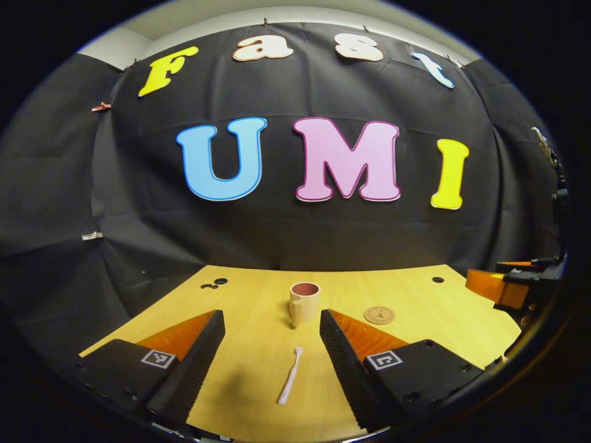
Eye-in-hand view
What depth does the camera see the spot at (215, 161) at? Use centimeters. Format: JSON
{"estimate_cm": 60.0}
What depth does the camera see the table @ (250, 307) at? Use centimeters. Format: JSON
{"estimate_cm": 51.3}
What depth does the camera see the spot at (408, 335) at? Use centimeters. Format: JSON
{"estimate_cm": 35.6}
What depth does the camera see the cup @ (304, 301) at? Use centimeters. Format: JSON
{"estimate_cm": 44.3}
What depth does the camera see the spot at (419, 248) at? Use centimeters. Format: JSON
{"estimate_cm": 69.8}
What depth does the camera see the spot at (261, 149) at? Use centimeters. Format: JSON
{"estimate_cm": 59.0}
